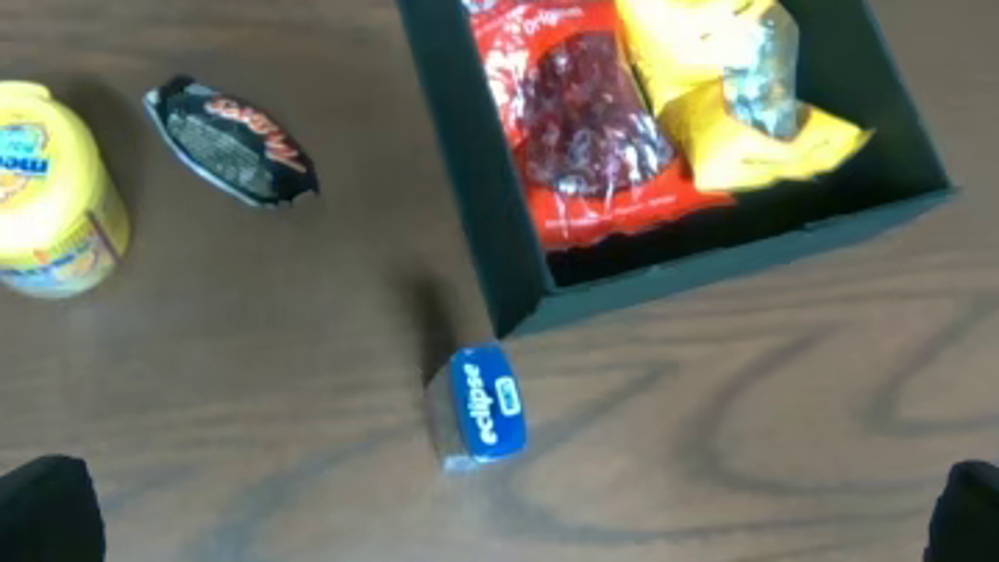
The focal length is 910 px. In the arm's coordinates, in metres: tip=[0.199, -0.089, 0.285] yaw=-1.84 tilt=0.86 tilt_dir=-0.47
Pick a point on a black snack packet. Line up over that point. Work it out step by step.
Black snack packet: pixel (226, 140)
Where the gripper would land: (334, 539)
Gap right in the image ≈ -0.059 m
Gap up in the image ≈ 0.161 m
Image right, in the arm's axes = (cos(yaw), sin(yaw)) = (cos(-1.84), sin(-1.84)) = (-0.266, -0.964)
Image up, in the arm's axes = (-sin(yaw), cos(yaw)) = (0.964, -0.266)
Move = gap right × image right + gap up × image up = -0.059 × (-0.266, -0.964) + 0.161 × (0.964, -0.266) = (0.171, 0.014) m
New position = tip + move = (0.199, -0.089) + (0.171, 0.014) = (0.370, -0.075) m
Length of the move = √(0.171² + 0.014²) = 0.172 m
Lined up to begin with (within 0.02 m)? 0.172 ≥ 0.02, so no
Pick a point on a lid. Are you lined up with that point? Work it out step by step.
Lid: pixel (9, 171)
Where the gripper would land: (334, 539)
Gap right in the image ≈ -0.118 m
Gap up in the image ≈ 0.109 m
Image right, in the arm's axes = (cos(yaw), sin(yaw)) = (cos(-1.84), sin(-1.84)) = (-0.266, -0.964)
Image up, in the arm's axes = (-sin(yaw), cos(yaw)) = (0.964, -0.266)
Move = gap right × image right + gap up × image up = -0.118 × (-0.266, -0.964) + 0.109 × (0.964, -0.266) = (0.136, 0.085) m
New position = tip + move = (0.199, -0.089) + (0.136, 0.085) = (0.335, -0.004) m
Length of the move = √(0.136² + 0.085²) = 0.160 m
Lined up (within 0.02 m)? 0.160 ≥ 0.02, so no
